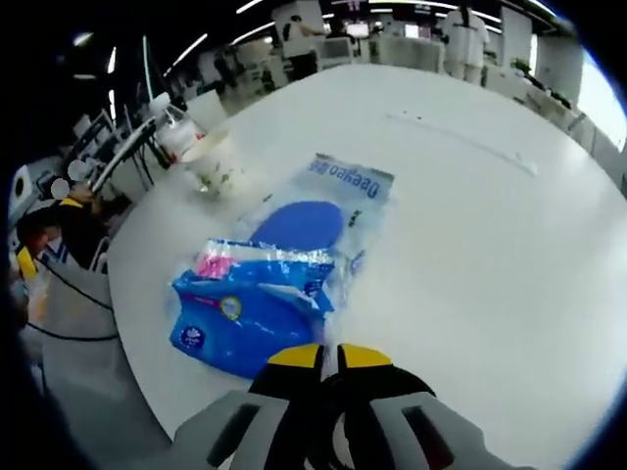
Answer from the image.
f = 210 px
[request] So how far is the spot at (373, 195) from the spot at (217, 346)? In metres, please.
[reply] 0.19 metres.
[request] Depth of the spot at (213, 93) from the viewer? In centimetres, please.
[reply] 126 centimetres.
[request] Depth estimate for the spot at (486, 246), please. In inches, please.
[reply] 6 inches.
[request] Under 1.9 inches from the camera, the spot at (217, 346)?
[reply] Nope.
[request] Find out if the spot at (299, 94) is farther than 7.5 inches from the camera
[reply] Yep.
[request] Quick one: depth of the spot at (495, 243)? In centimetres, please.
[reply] 16 centimetres.
